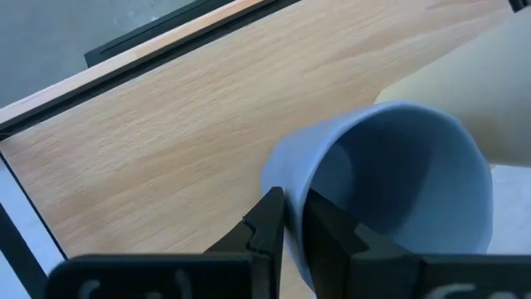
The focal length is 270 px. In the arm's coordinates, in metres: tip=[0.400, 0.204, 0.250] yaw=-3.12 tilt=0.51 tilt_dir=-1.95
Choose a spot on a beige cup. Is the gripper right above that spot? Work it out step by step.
Beige cup: at (489, 91)
Where the gripper would land: (257, 193)
Gap right in the image ~ 0.078 m
Gap up in the image ~ 0.043 m
Image right, in the arm's axes = (cos(yaw), sin(yaw)) = (cos(-3.12), sin(-3.12)) = (-1.000, -0.022)
Image up, in the arm's axes = (-sin(yaw), cos(yaw)) = (0.022, -1.000)
Move = gap right * image right + gap up * image up = 0.078 * (-1.000, -0.022) + 0.043 * (0.022, -1.000) = (-0.077, -0.045) m
Target = tip + move = (0.400, 0.204) + (-0.077, -0.045) = (0.323, 0.159) m
Length of the move = sqrt((-0.077)**2 + (-0.045)**2) = 0.089 m
Lined up (within 0.02 m)? 0.089 >= 0.02, so no
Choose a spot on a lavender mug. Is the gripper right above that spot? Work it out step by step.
Lavender mug: at (390, 178)
Where the gripper would land: (257, 193)
Gap right in the image ~ 0.065 m
Gap up in the image ~ 0.010 m
Image right, in the arm's axes = (cos(yaw), sin(yaw)) = (cos(-3.12), sin(-3.12)) = (-1.000, -0.022)
Image up, in the arm's axes = (-sin(yaw), cos(yaw)) = (0.022, -1.000)
Move = gap right * image right + gap up * image up = 0.065 * (-1.000, -0.022) + 0.010 * (0.022, -1.000) = (-0.065, -0.011) m
Target = tip + move = (0.400, 0.204) + (-0.065, -0.011) = (0.335, 0.193) m
Length of the move = sqrt((-0.065)**2 + (-0.011)**2) = 0.066 m
Lined up (within 0.02 m)? 0.066 >= 0.02, so no
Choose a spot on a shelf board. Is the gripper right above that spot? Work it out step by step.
Shelf board: at (166, 141)
Where the gripper would land: (257, 193)
Gap right in the image ~ -0.063 m
Gap up in the image ~ 0.035 m
Image right, in the arm's axes = (cos(yaw), sin(yaw)) = (cos(-3.12), sin(-3.12)) = (-1.000, -0.022)
Image up, in the arm's axes = (-sin(yaw), cos(yaw)) = (0.022, -1.000)
Move = gap right * image right + gap up * image up = -0.063 * (-1.000, -0.022) + 0.035 * (0.022, -1.000) = (0.064, -0.034) m
Target = tip + move = (0.400, 0.204) + (0.064, -0.034) = (0.464, 0.170) m
Length of the move = sqrt(0.064**2 + (-0.034)**2) = 0.072 m
Lined up (within 0.02 m)? 0.072 >= 0.02, so no
